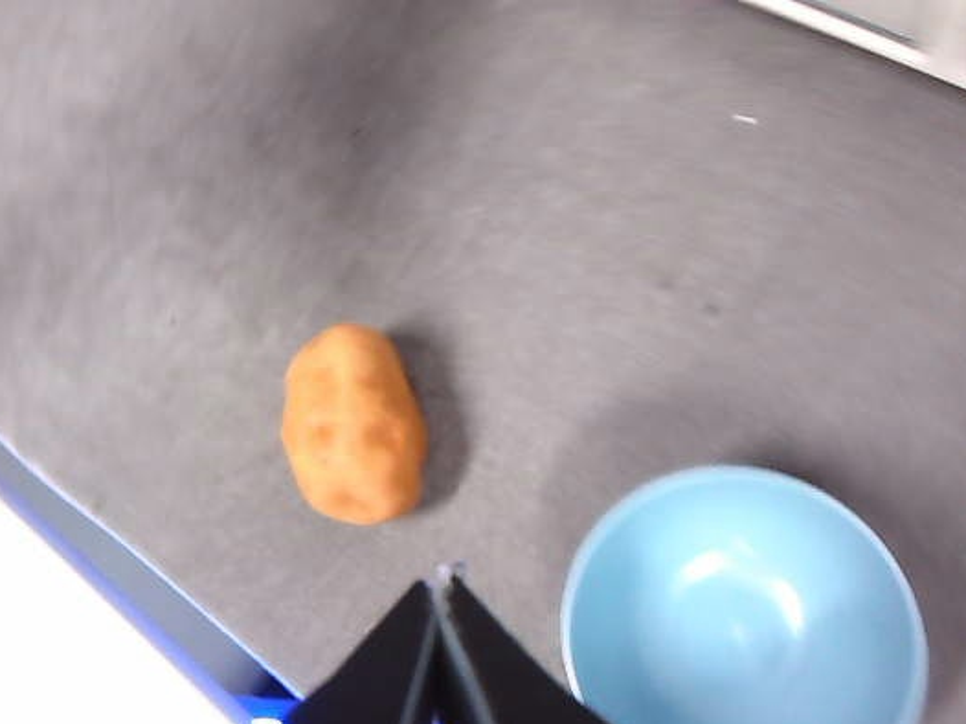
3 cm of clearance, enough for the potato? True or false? false
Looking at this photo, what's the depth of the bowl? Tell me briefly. Depth: 34.5 cm.
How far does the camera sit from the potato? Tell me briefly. Around 36.1 cm.
